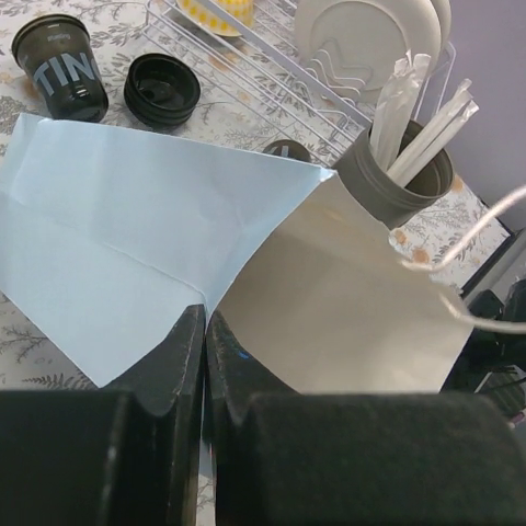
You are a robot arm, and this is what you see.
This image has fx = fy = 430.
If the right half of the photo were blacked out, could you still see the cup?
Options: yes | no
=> yes
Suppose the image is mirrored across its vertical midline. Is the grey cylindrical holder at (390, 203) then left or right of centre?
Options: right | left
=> left
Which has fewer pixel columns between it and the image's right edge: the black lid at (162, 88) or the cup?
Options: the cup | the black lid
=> the black lid
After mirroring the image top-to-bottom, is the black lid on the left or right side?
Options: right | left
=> left
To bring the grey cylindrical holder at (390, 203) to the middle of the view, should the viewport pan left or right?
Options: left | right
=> right
